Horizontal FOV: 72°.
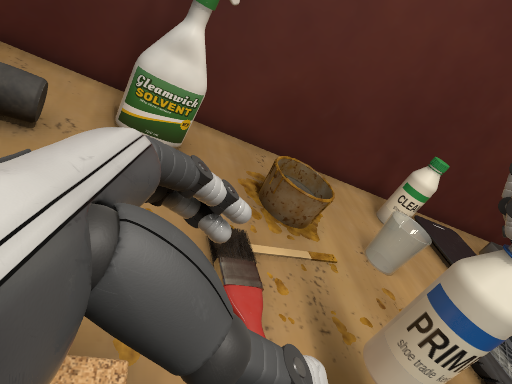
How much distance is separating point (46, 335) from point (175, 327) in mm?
30

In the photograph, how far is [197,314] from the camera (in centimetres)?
8.8

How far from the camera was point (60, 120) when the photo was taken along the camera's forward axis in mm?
470

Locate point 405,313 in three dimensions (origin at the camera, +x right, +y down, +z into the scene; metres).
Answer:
(0.125, 0.101, 0.296)

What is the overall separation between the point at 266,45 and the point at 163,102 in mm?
237

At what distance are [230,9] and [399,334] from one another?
1.758 ft

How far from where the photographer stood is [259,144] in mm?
751

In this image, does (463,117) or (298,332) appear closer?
(298,332)

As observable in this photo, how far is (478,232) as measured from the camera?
1.08 meters

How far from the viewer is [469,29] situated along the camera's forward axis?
2.237 feet

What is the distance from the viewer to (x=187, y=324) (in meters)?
0.09

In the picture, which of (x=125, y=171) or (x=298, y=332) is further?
(x=298, y=332)

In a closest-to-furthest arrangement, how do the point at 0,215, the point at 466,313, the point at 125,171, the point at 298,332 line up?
the point at 0,215 → the point at 125,171 → the point at 466,313 → the point at 298,332

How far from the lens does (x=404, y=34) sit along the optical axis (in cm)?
66.4

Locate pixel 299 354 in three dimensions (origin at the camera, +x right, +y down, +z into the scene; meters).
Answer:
(0.016, 0.058, 0.128)

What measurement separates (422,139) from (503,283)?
64.2cm

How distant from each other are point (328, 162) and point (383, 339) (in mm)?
547

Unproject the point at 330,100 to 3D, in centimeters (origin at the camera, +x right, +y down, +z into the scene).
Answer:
(15.1, -18.5, 71.9)

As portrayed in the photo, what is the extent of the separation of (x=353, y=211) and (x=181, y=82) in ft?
1.44

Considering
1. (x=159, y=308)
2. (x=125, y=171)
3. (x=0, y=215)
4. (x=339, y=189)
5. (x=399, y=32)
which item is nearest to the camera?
(x=0, y=215)

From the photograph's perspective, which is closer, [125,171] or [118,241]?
[118,241]

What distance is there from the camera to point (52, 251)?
6.3 cm

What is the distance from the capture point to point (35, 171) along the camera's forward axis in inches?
2.93
